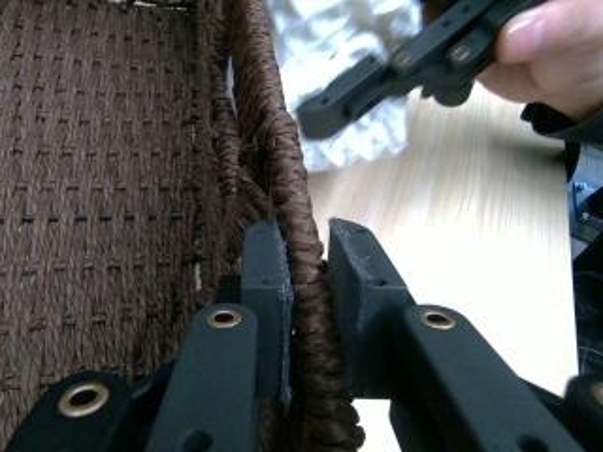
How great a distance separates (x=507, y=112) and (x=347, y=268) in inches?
13.98

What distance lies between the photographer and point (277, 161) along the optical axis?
0.12 metres

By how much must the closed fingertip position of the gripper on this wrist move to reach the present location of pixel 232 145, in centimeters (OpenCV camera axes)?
(-3.0, -4.2, 5.8)

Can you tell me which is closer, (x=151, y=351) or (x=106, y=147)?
(x=151, y=351)

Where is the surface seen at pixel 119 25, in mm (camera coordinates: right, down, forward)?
(-122, -135, 265)

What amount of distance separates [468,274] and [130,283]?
0.20m

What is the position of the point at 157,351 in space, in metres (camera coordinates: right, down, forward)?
(-0.064, 0.056, 0.176)

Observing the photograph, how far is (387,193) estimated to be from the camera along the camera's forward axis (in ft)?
0.92

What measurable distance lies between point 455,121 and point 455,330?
31.0 centimetres

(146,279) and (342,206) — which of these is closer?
(146,279)

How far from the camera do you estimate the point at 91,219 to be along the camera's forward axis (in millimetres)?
200

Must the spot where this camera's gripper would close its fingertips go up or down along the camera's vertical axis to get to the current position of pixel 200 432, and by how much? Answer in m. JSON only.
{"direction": "down", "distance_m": 0.017}

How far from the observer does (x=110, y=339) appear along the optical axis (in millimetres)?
174

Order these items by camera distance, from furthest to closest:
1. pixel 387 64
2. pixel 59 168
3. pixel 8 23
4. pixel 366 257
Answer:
pixel 8 23
pixel 59 168
pixel 387 64
pixel 366 257

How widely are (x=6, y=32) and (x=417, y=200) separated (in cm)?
28.7

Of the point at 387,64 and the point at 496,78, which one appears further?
the point at 496,78

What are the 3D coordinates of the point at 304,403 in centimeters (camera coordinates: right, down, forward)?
(0.0, 3.5, 8.1)

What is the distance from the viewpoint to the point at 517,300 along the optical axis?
26.3 centimetres

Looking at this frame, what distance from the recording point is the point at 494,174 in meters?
0.32

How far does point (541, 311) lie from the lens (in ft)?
0.86

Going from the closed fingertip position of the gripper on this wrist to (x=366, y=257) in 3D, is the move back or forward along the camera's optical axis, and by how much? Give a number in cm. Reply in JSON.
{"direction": "back", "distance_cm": 2.8}

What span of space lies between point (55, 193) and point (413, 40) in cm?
18.7

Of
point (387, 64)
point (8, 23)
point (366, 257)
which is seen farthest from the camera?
point (8, 23)

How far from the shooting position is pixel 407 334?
0.07 m

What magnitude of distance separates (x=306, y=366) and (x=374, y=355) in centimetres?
1.4

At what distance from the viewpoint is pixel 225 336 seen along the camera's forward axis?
0.215ft

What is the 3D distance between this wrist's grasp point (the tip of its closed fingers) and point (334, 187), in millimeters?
162
